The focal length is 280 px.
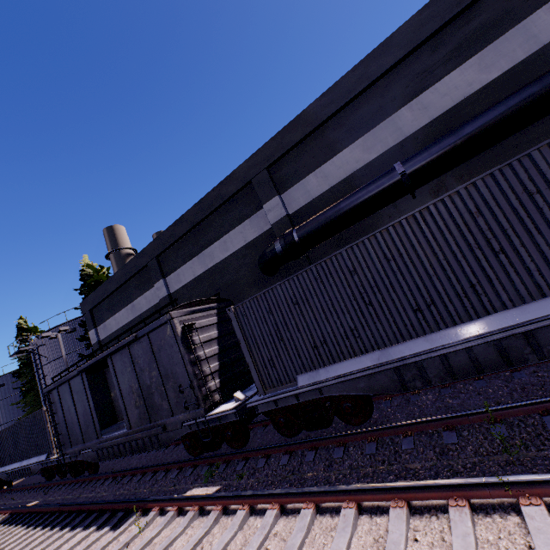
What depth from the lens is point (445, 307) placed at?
541 centimetres

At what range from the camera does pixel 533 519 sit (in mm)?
2979

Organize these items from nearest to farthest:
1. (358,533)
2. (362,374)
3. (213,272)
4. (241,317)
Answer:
(358,533), (362,374), (241,317), (213,272)

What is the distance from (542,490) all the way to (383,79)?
12.0 meters

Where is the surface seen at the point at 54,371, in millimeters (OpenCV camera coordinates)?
(-21767, 9547, 27156)

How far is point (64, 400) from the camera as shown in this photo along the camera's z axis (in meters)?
13.1

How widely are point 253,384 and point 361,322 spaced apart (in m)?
5.88

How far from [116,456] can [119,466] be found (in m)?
2.87

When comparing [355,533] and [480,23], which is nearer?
[355,533]

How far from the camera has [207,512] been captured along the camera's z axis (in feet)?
19.7

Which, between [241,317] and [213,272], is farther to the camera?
[213,272]

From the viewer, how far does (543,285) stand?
4672 mm

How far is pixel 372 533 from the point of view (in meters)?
3.79

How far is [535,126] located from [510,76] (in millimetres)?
1761

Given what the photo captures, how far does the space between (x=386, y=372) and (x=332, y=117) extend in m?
9.98

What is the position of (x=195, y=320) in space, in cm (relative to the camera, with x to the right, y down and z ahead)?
(-279, 161, 965)

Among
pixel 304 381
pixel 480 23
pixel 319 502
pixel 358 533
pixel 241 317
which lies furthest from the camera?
pixel 480 23

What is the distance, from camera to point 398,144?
10016mm

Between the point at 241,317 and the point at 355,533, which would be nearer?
the point at 355,533

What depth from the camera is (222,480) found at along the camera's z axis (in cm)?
745

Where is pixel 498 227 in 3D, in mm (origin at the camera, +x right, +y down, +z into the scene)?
(4033, -862, 4973)

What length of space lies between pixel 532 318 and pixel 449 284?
4.29 ft

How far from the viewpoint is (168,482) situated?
8.85 meters
